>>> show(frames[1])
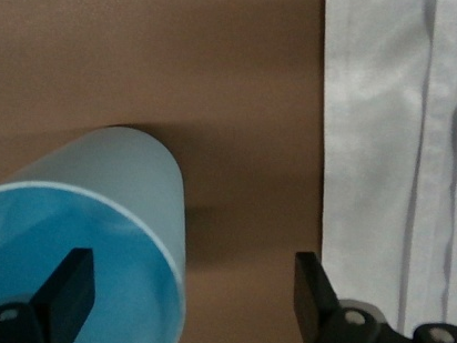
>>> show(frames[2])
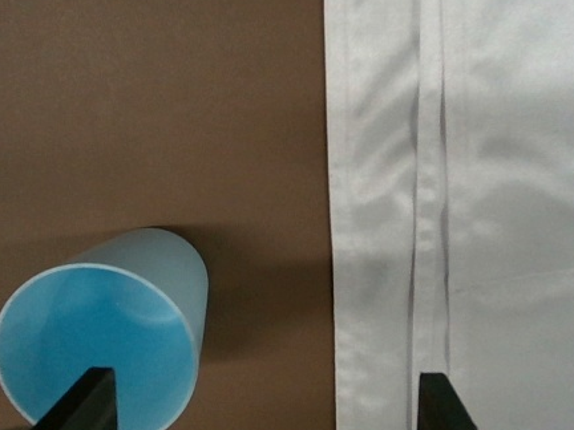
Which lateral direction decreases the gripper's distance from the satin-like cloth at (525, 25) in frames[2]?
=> right
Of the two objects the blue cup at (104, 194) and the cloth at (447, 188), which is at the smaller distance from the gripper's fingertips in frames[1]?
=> the blue cup
